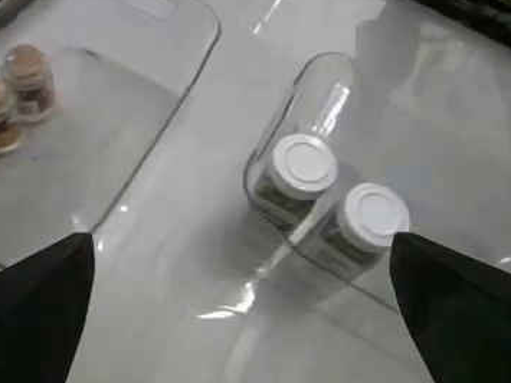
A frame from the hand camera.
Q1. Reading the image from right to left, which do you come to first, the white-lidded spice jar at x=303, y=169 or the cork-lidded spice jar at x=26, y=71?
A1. The white-lidded spice jar

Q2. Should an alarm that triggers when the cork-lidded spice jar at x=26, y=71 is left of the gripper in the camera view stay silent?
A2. No

